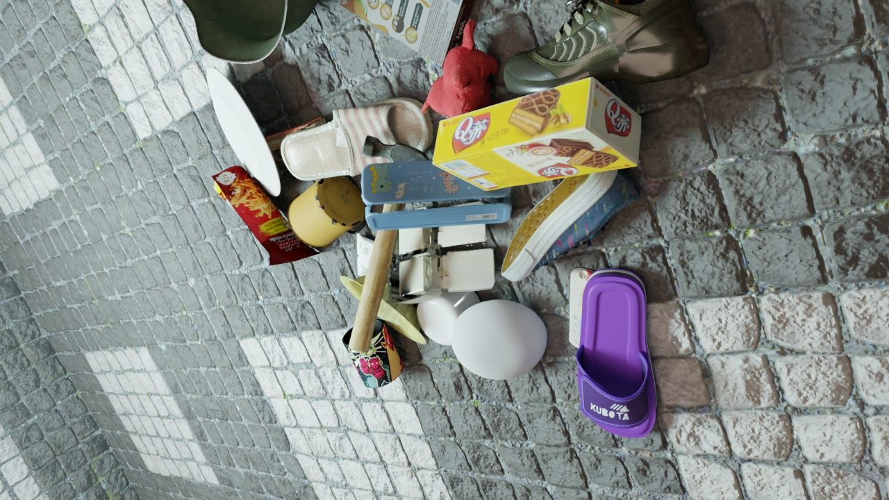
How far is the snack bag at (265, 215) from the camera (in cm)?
117.4
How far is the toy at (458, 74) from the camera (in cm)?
83.3
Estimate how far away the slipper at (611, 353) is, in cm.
87.0
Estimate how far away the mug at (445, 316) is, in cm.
102.7
